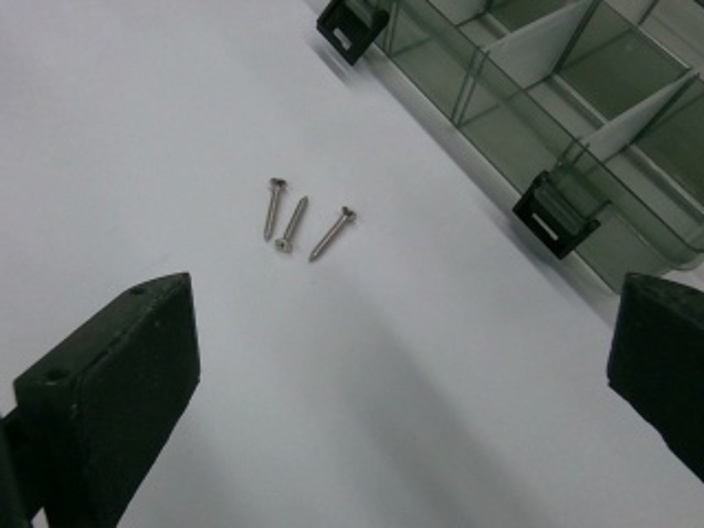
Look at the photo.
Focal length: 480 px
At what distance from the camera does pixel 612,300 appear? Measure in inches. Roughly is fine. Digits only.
7
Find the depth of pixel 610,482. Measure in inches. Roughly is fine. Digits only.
6
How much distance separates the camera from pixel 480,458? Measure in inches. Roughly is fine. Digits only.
6
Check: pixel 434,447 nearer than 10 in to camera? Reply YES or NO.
YES.
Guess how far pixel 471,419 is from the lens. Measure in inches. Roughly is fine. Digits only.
6
